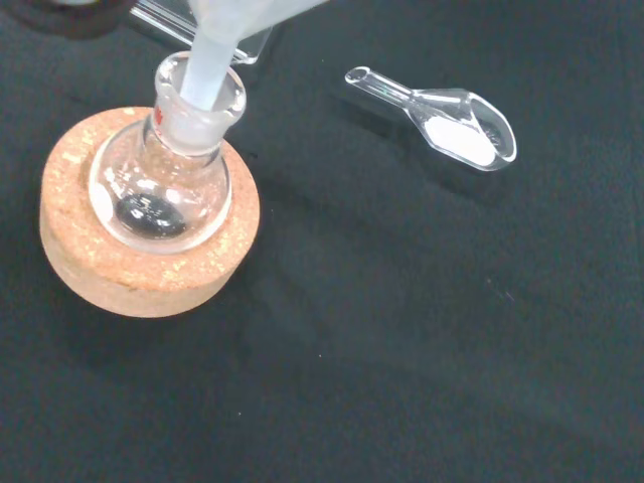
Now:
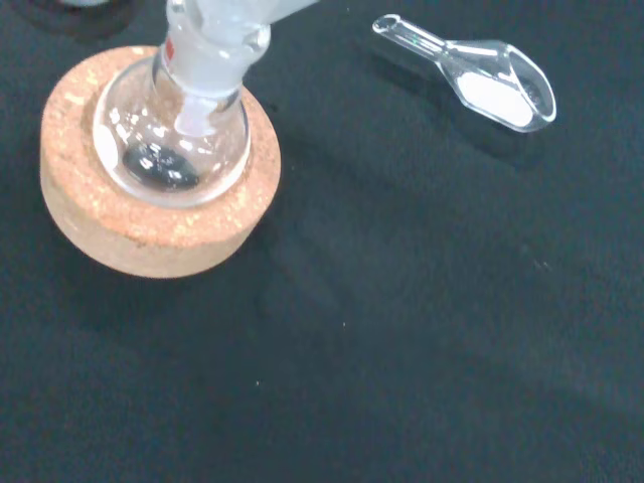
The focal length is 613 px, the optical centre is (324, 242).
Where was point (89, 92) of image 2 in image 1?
[84, 151]
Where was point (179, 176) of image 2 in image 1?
[167, 225]
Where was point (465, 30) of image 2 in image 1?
[432, 77]
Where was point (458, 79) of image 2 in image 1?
[425, 124]
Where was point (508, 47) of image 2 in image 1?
[470, 95]
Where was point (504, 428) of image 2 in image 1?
[469, 449]
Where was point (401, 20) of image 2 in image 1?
[371, 72]
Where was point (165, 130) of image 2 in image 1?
[155, 184]
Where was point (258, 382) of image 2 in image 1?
[238, 413]
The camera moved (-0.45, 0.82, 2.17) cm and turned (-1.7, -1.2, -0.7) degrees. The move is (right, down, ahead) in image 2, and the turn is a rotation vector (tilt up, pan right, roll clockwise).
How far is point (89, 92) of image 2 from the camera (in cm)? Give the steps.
Same point in image 1: (84, 151)
Lens distortion: small
Corrected for the turn = (84, 151) rotated by (1.7, 1.2, 0.7) degrees = (99, 130)
Shift in y = 130 − 92 = 38 px
Pixels from centre = 130 − 242 = -112 px
Depth = (focal length × move down − pixels from centre × move ahead) / shift = (613 × 0.82 − (-112) × 2.17) / 38 = (502.66 − (-243.04)) / 38 = 745.7 / 38 = 19.6 cm
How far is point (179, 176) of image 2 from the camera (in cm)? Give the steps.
Same point in image 1: (167, 225)
Lens distortion: small
Corrected for the turn = (167, 225) rotated by (1.7, 1.2, 0.7) degrees = (181, 205)
Shift in y = 205 − 176 = 29 px
Pixels from centre = 205 − 242 = -37 px
Depth = (focal length × move down − pixels from centre × move ahead) / shift = (613 × 0.82 − (-37) × 2.17) / 29 = (502.66 − (-80.29)) / 29 = 582.95 / 29 = 20.1 cm
